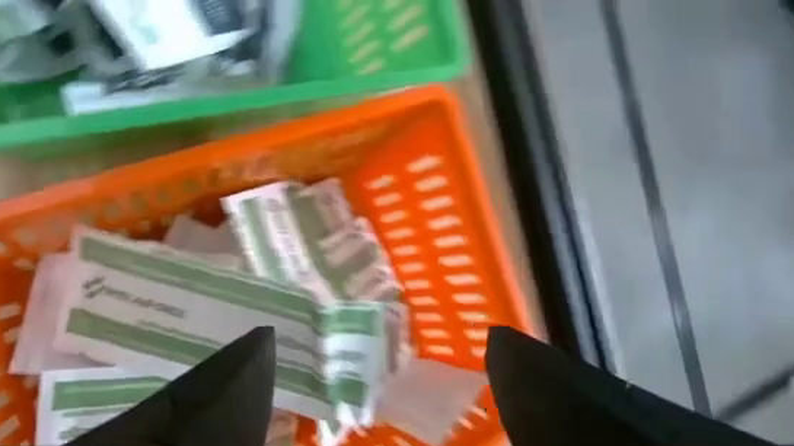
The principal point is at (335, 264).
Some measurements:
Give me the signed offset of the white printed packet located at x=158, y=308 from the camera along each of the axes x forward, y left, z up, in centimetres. (13.5, 5.3, -1.3)
